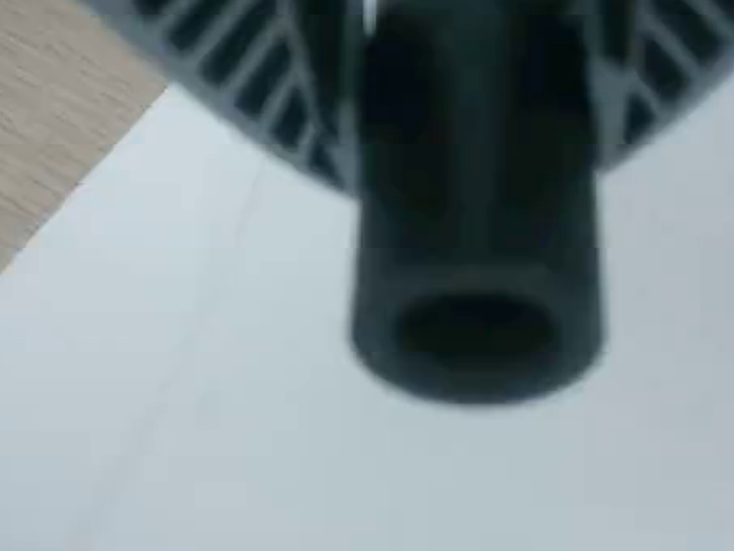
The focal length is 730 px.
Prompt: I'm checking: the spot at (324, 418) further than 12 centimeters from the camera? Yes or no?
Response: yes

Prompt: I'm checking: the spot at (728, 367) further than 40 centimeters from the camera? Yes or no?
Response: no

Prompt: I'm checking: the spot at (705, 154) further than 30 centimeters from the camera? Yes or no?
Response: no

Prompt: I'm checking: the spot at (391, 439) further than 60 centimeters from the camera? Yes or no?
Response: no

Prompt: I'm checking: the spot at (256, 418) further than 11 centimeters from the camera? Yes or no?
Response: yes

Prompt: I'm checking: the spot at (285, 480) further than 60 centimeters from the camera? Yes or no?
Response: no

